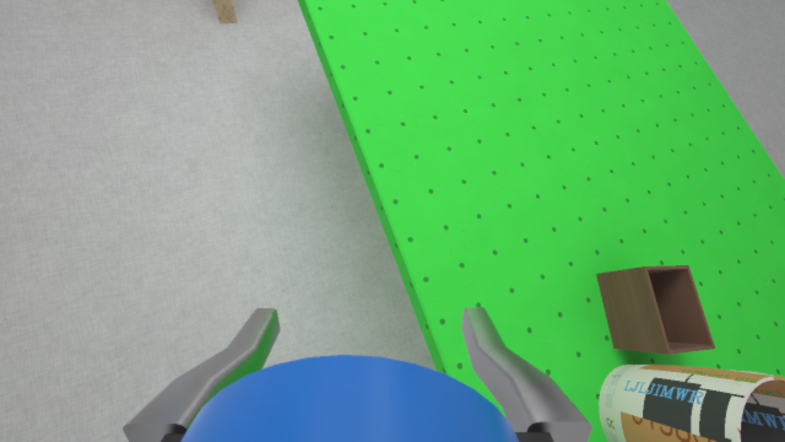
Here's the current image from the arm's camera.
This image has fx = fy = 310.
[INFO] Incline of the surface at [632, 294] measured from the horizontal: 90 deg
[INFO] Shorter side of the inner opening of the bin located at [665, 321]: 47 mm
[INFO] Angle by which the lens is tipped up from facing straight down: 22 deg
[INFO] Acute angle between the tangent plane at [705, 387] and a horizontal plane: 89 deg
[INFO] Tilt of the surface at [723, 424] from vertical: 0 deg
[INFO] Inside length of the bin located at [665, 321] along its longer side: 66 mm
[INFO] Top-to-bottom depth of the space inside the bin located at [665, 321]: 47 mm
